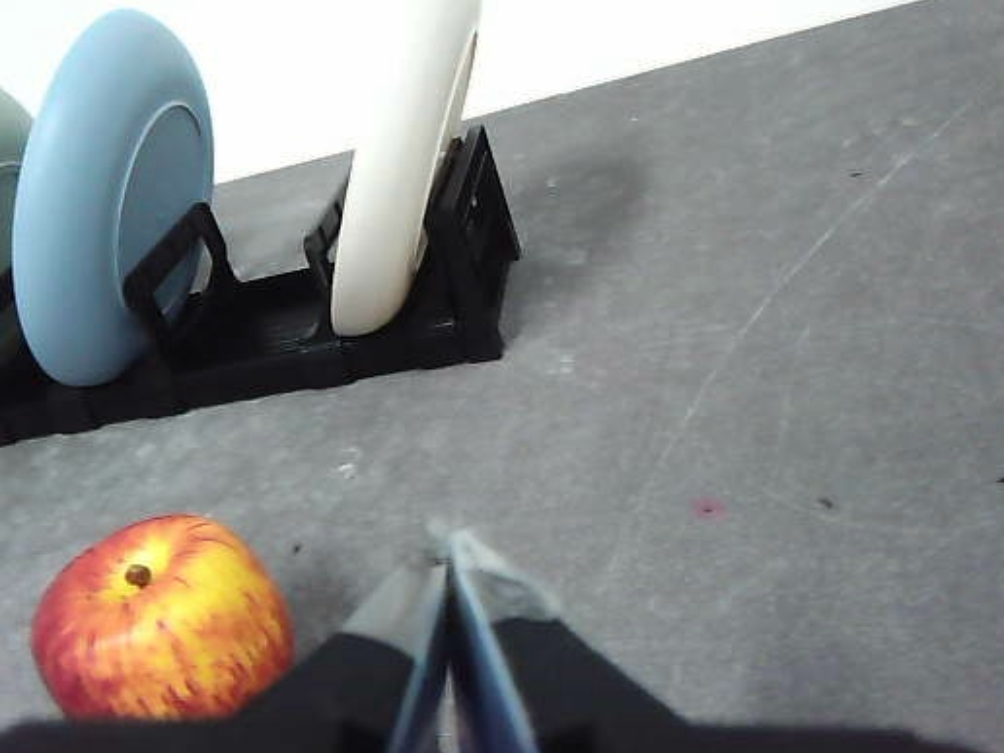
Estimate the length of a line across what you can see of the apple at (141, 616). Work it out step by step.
True span ≈ 7.3 cm
Opposite edges: (34, 616), (288, 616)
Span in pixels = 288 - 34 = 254 px
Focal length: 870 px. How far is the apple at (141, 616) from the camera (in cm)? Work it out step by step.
Distance = focal length · true span / span in pixels = 870 · 7.3 / 254 = 25.0 cm
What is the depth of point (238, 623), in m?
0.251
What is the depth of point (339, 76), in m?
0.766
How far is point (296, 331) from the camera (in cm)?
50.5
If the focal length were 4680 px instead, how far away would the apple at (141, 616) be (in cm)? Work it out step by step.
Distance = focal length · true span / span in pixels = 4680 · 7.3 / 254 = 134.5 cm
